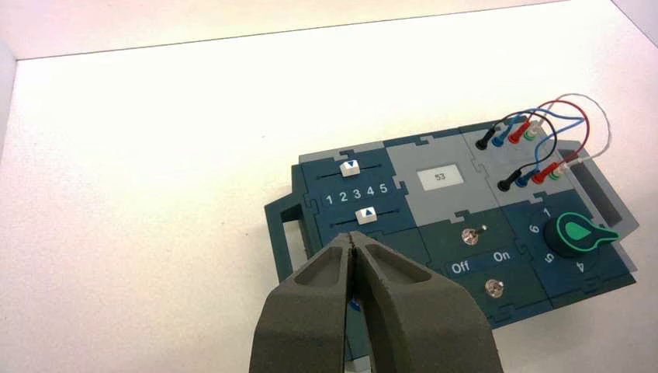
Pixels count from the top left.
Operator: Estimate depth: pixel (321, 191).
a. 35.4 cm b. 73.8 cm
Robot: a
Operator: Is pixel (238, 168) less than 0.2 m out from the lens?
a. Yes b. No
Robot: b
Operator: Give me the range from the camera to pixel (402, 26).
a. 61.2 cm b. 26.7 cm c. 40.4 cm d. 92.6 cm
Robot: a
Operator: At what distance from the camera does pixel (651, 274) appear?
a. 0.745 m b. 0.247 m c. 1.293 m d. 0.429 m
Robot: d
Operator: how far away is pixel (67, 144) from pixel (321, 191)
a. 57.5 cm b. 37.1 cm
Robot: b
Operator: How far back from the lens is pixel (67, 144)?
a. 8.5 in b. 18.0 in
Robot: b
